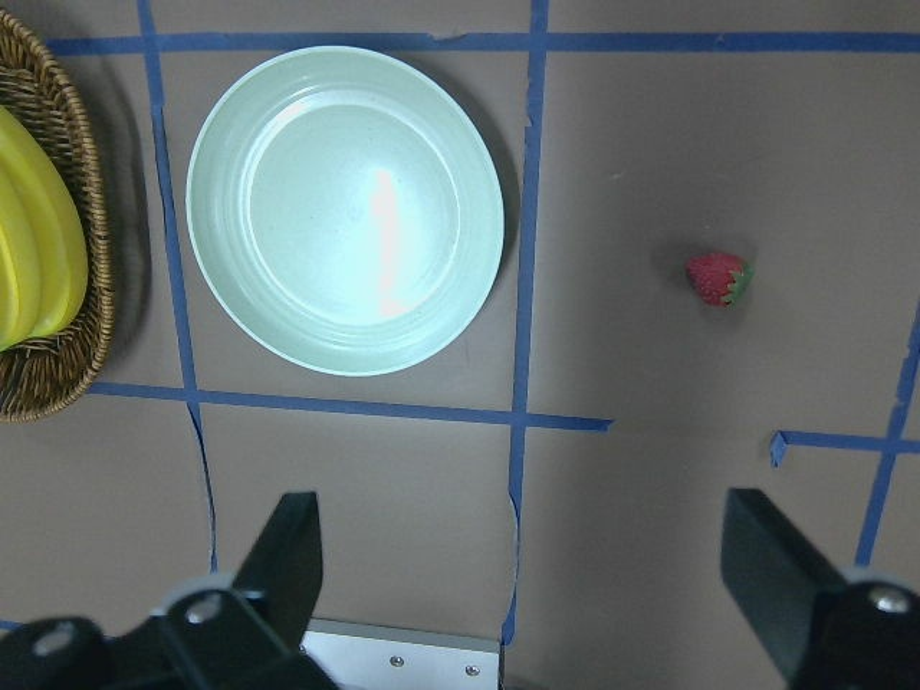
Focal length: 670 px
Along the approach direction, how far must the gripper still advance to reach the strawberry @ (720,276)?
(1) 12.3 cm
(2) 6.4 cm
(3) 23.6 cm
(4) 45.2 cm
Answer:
(3) 23.6 cm
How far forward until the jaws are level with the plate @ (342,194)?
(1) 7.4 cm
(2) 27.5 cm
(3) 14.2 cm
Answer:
(2) 27.5 cm
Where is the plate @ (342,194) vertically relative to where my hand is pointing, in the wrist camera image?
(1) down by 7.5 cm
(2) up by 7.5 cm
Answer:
(2) up by 7.5 cm
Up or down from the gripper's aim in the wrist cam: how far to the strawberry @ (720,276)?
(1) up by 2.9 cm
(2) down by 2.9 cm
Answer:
(1) up by 2.9 cm
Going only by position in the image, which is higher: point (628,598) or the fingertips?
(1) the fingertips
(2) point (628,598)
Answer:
(1) the fingertips
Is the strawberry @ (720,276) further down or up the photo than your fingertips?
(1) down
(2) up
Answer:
(2) up
